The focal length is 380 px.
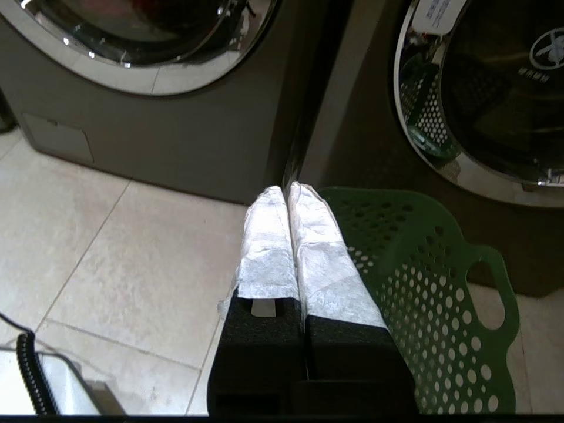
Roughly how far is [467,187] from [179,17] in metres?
0.56

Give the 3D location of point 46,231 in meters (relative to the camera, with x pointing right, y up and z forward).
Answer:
(-0.546, -0.046, 0.826)

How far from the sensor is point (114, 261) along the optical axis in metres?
0.82

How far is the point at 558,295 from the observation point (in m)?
0.93

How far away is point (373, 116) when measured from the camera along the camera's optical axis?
25.17 inches

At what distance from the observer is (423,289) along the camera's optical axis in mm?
698

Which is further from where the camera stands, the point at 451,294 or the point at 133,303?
the point at 133,303

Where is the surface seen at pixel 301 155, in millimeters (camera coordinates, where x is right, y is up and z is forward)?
(37, 120, 815)

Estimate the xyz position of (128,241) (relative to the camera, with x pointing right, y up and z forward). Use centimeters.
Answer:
(-36.0, -6.8, 84.9)

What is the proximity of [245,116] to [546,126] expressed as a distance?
0.48 metres

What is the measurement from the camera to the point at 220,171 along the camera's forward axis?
2.801ft

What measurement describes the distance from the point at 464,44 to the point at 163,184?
69.7cm

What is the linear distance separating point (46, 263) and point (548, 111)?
0.96 meters

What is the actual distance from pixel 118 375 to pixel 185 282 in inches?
8.80

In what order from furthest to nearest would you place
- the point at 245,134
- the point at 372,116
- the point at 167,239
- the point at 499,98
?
1. the point at 167,239
2. the point at 245,134
3. the point at 372,116
4. the point at 499,98

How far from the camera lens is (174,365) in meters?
0.72

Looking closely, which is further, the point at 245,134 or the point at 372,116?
the point at 245,134

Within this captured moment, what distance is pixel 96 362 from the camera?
2.261 ft

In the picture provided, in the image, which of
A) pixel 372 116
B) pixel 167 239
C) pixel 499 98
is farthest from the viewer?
pixel 167 239

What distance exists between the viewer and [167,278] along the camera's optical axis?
81.6 cm

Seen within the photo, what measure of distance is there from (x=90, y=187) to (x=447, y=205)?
32.10 inches

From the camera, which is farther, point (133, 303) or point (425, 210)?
point (133, 303)

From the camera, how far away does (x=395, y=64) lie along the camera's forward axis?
551 millimetres
